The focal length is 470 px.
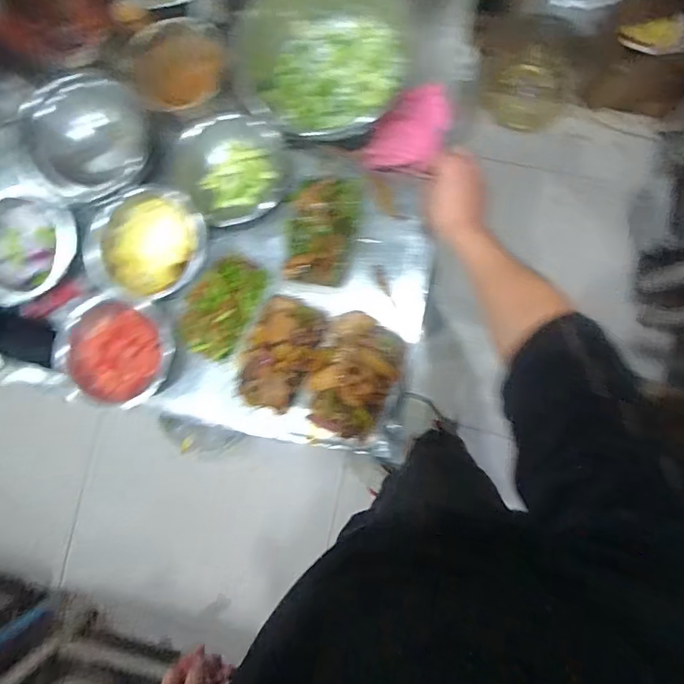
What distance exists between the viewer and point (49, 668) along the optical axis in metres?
1.261

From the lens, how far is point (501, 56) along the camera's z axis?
121.7cm

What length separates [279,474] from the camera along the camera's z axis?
1.525 m

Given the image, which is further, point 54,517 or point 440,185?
point 54,517

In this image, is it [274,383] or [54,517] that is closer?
[274,383]

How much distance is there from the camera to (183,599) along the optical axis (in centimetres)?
154.0

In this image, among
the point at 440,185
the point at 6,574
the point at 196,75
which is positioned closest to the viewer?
the point at 440,185

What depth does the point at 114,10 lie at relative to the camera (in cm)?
62.6

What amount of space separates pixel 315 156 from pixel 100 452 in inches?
53.81

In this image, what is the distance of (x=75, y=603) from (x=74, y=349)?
1.260m

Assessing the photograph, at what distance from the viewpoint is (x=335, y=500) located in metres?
1.417

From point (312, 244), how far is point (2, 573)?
1.627m

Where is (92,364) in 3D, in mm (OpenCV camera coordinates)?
(-344, 29, 672)

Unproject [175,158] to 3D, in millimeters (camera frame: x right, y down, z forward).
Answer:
(-232, -258, 657)

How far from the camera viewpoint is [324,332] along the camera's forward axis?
2.025 feet

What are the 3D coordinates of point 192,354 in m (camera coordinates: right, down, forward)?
(-0.204, 0.016, 0.659)

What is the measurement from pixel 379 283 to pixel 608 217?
1.010 metres

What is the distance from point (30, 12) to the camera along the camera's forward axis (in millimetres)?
632

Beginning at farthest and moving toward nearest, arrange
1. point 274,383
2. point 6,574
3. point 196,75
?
point 6,574
point 196,75
point 274,383

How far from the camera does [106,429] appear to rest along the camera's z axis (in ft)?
5.209

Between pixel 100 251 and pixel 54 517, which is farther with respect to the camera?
pixel 54 517

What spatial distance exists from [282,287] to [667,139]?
1.245 meters

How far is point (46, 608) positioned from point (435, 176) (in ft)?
5.468
